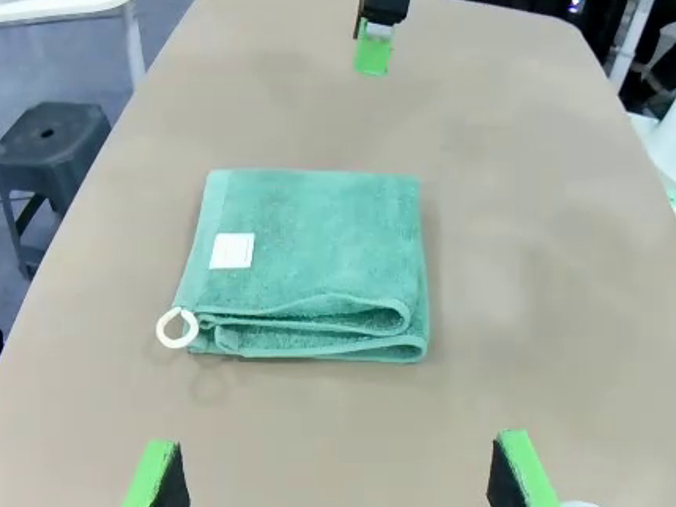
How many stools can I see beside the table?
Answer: One stool
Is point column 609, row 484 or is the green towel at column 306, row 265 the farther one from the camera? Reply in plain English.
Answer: Between point column 609, row 484 and the green towel at column 306, row 265, the object deeper in the scene is the green towel at column 306, row 265.
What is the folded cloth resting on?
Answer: The folded cloth is resting on a beige table.
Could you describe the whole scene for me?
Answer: A folded green towel with a white label and a white loop at one corner lies on a wide beige tabletop. Bright green-tipped gripper parts show at the bottom and top of the view. A dark stool stands on the grey floor to the left.
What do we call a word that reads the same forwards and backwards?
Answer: A word that reads the same in both directions is called a palindrome.
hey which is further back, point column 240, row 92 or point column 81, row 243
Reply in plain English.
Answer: Checking point column 240, row 92 against point column 81, row 243, the farther from the camera turns out to be point column 240, row 92.
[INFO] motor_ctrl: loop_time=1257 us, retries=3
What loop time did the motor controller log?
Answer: 1257 us
